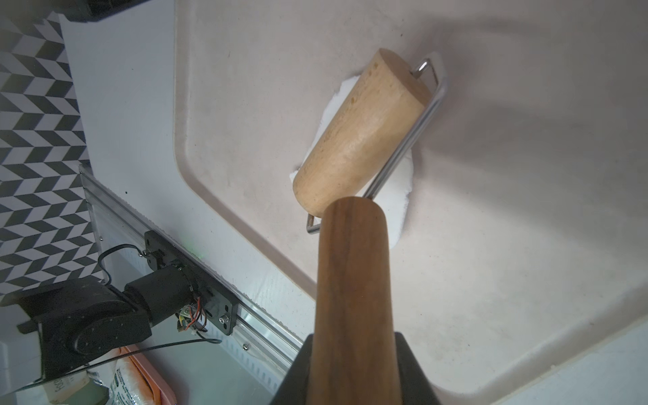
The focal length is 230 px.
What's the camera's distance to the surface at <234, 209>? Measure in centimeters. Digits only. 26.2
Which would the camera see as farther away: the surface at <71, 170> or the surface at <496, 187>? surface at <71, 170>
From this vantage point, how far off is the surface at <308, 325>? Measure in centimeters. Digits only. 26.2
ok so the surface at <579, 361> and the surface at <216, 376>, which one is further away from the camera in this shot surface at <216, 376>
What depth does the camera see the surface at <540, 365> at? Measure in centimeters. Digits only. 15.8
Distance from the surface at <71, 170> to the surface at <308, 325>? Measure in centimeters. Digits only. 56.0
